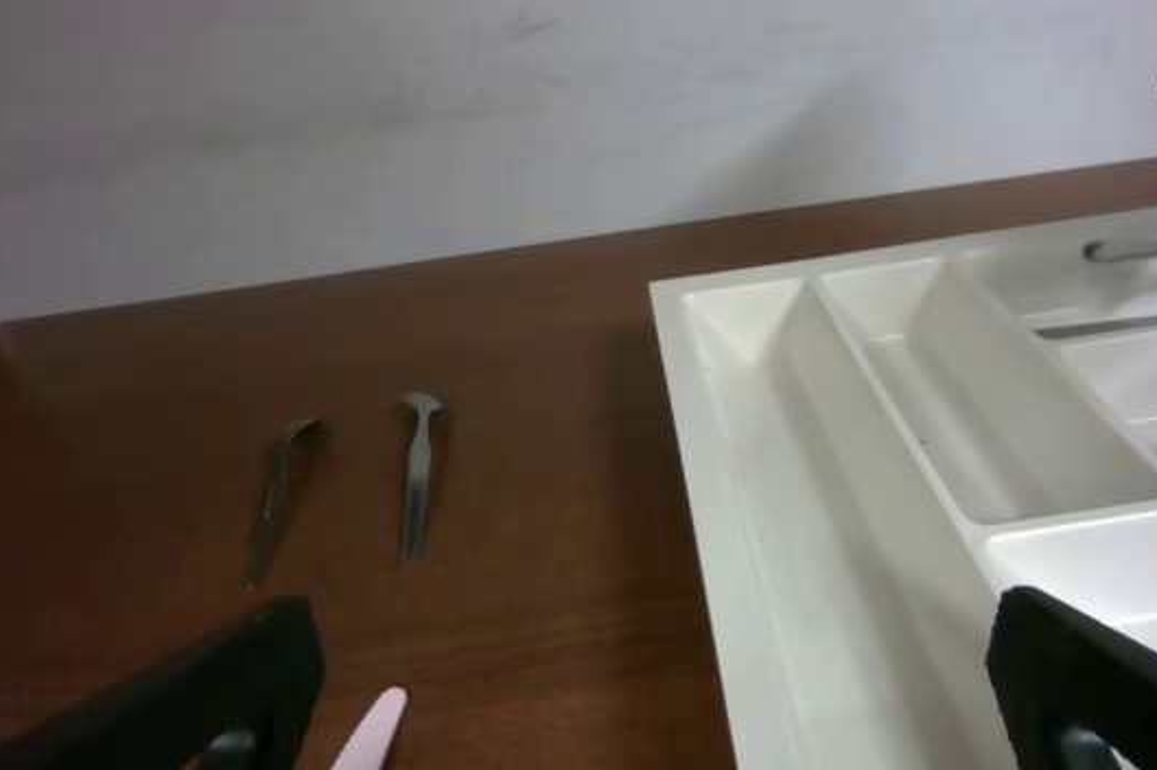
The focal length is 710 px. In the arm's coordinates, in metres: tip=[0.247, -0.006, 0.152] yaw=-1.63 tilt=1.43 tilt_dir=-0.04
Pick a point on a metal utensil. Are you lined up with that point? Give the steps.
Metal utensil: pixel (418, 477)
Spot straight below the gripper: below the image
Offset right in the image ≈ -0.145 m
Offset up in the image ≈ 0.218 m
Image right, in the arm's axes = (cos(yaw), sin(yaw)) = (cos(-1.63), sin(-1.63)) = (-0.059, -0.998)
Image up, in the arm's axes = (-sin(yaw), cos(yaw)) = (0.998, -0.059)
Move = offset right × image right + offset up × image up = -0.145 × (-0.059, -0.998) + 0.218 × (0.998, -0.059) = (0.226, 0.132) m
Goal = tip + move = (0.247, -0.006) + (0.226, 0.132) = (0.473, 0.126) m
Distance to move = √(0.226² + 0.132²) = 0.262 m
Lined up (within 0.02 m)? 0.262 ≥ 0.02, so no
